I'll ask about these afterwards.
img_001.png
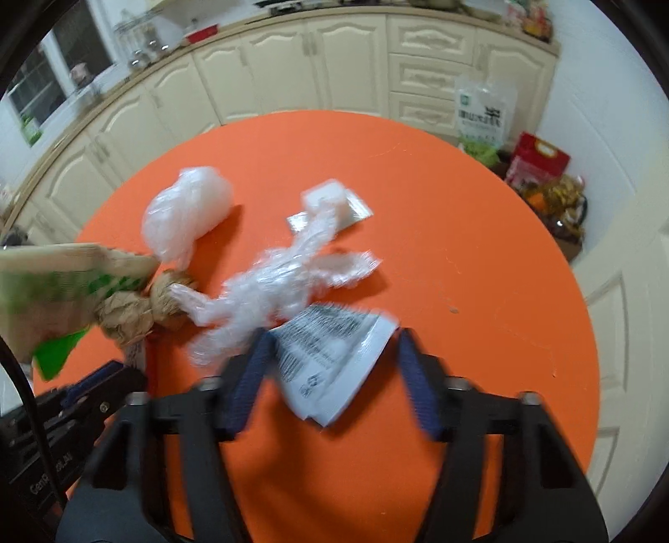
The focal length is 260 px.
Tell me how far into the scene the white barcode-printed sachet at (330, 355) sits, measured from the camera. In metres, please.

0.109 m.

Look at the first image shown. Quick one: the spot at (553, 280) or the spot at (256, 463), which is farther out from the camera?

The spot at (553, 280).

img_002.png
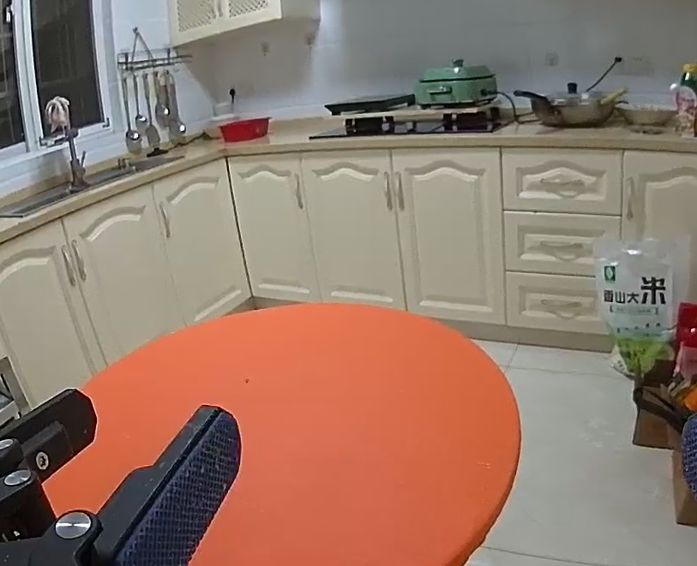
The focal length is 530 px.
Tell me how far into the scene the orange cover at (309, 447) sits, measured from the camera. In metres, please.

0.511 m.

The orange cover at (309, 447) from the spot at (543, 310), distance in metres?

1.488 m.

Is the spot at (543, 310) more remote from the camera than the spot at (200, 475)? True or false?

True.

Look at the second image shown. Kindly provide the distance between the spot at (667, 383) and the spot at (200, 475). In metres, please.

1.532 m.

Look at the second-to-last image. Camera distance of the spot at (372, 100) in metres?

1.173 m.

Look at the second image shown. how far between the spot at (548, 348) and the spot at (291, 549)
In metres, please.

1.667 m.

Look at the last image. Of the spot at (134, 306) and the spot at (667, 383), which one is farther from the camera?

The spot at (134, 306).

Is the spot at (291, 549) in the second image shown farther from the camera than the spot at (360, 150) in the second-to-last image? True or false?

True.

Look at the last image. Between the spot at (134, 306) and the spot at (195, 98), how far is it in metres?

1.352 m.

